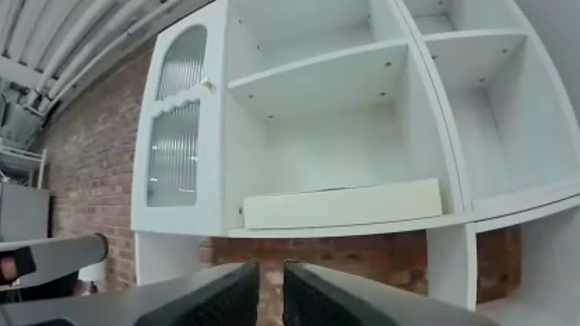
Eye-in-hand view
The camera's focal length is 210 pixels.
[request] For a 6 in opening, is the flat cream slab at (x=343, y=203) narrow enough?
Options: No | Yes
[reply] Yes
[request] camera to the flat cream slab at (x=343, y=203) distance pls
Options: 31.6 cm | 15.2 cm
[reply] 31.6 cm
